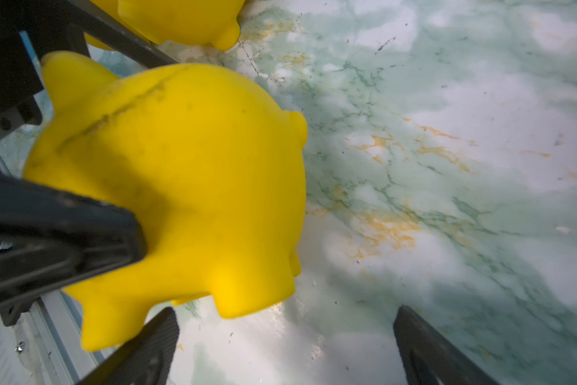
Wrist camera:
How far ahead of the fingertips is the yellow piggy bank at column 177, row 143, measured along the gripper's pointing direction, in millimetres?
The yellow piggy bank at column 177, row 143 is 6 mm ahead.
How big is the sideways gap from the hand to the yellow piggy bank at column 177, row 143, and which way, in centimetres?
That's 3 cm to the left.
